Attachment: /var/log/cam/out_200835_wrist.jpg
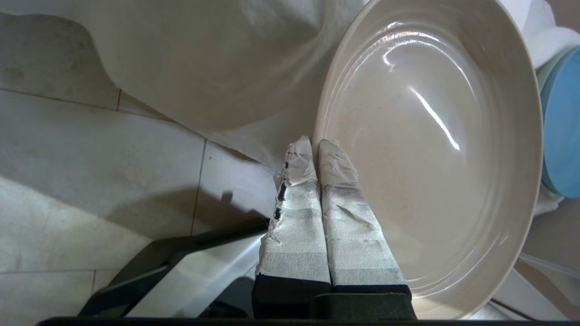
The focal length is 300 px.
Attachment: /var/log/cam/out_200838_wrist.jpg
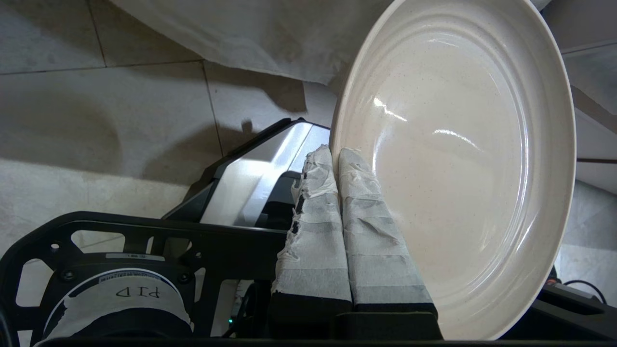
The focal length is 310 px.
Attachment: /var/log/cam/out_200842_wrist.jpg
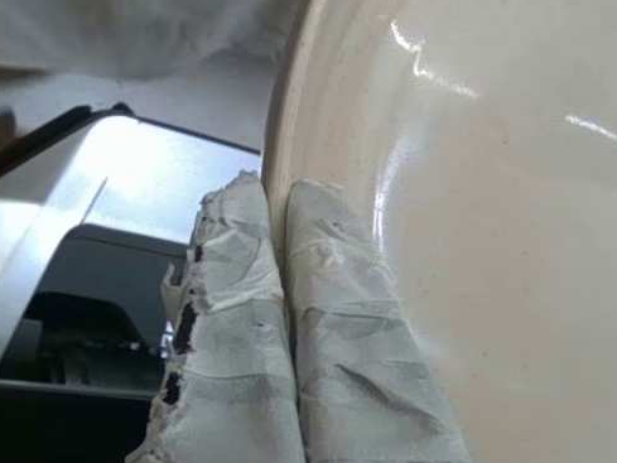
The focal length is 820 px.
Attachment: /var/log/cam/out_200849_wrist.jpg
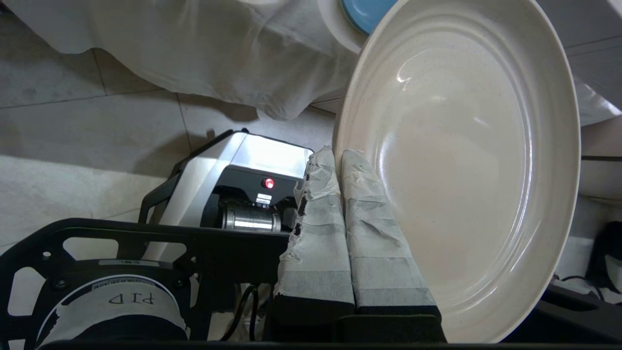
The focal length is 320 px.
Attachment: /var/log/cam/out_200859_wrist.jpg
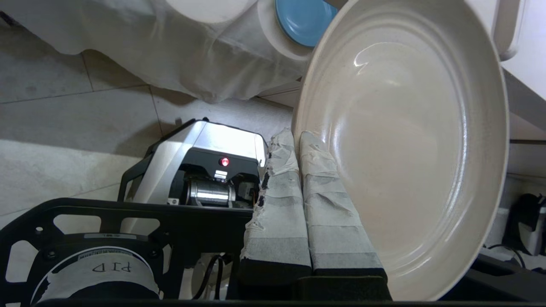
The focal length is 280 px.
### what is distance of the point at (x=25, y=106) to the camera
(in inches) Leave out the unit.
34.4

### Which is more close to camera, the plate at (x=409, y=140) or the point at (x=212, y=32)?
plate at (x=409, y=140)

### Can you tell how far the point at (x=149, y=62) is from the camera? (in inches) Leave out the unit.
28.4

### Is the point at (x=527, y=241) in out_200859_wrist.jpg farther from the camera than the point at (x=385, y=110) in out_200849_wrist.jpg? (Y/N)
Y

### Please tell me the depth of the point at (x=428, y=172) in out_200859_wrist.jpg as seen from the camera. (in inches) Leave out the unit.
7.8

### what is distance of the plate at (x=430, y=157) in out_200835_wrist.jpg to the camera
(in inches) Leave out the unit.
7.6

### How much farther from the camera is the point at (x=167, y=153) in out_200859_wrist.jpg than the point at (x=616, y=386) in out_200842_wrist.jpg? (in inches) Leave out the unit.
26.0

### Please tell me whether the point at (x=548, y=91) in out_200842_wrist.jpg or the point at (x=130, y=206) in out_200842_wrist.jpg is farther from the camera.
point at (x=130, y=206) in out_200842_wrist.jpg

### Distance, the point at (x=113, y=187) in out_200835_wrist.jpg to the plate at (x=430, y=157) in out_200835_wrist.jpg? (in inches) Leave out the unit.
24.6

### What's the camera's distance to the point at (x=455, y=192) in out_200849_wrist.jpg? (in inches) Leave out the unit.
7.5

